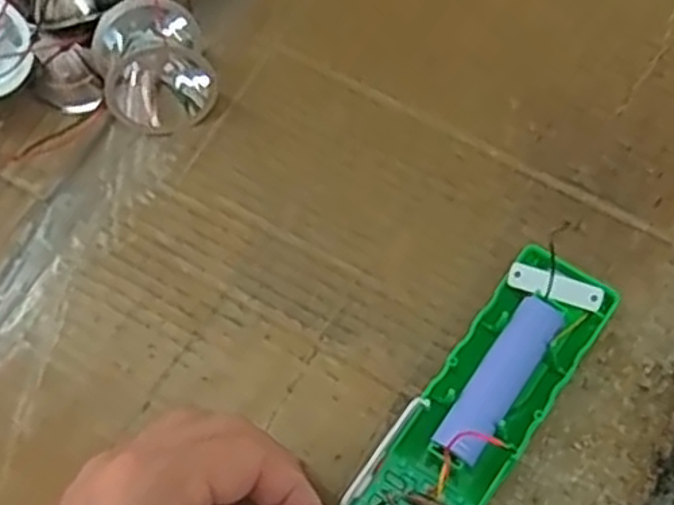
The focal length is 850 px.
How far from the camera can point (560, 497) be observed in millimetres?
301

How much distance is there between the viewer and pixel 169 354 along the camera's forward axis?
342 mm

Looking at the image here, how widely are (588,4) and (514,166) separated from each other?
8.1 cm

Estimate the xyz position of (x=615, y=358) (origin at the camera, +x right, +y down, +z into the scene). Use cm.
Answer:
(10.7, 4.1, 31.5)

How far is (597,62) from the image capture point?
35.7 centimetres

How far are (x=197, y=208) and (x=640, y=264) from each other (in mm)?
182

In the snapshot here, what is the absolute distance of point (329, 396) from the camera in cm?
32.9

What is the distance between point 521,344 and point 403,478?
63mm

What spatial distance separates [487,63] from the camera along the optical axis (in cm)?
36.7

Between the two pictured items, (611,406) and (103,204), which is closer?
(611,406)

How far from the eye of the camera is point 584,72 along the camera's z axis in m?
0.36

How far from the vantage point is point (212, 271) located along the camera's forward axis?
353mm

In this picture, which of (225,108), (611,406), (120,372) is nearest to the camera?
(611,406)

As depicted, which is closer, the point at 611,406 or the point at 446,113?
the point at 611,406

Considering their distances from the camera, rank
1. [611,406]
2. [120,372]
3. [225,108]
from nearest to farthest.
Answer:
[611,406]
[120,372]
[225,108]

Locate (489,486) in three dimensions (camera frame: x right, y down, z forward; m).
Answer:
(0.054, 0.082, 0.289)

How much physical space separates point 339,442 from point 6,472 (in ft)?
0.42

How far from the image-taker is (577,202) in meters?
0.34

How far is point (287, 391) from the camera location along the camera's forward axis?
0.33 metres

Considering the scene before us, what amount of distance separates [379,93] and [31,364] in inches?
7.04

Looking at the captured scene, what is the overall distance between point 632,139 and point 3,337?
26.4 centimetres

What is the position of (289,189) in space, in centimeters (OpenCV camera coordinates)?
(-1.9, -2.6, 36.0)

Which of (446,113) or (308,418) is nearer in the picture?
(308,418)
